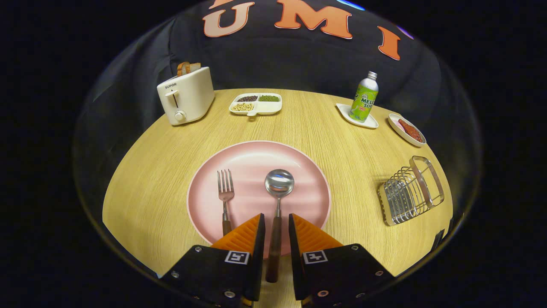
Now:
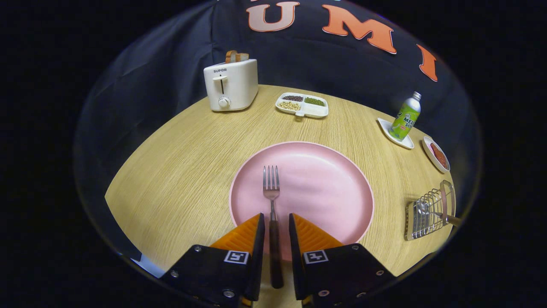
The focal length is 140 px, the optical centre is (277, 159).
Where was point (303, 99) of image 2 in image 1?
[258, 98]
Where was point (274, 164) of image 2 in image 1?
[226, 167]
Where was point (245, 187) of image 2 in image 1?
[202, 192]
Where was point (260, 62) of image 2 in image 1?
[214, 69]
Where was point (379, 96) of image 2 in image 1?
[338, 83]
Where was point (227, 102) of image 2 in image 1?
[183, 115]
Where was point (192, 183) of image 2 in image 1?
[162, 196]
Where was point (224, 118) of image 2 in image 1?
[183, 130]
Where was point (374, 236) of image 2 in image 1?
[344, 226]
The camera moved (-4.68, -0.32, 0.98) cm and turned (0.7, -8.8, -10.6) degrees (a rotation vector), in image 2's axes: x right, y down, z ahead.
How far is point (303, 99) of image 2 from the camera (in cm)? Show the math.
In image 1: (258, 98)
Lens distortion: too large to triangulate
Depth ≈ 41.1 cm
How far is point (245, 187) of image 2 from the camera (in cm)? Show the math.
In image 1: (202, 192)
Lens distortion: too large to triangulate
Depth ≈ 18.8 cm
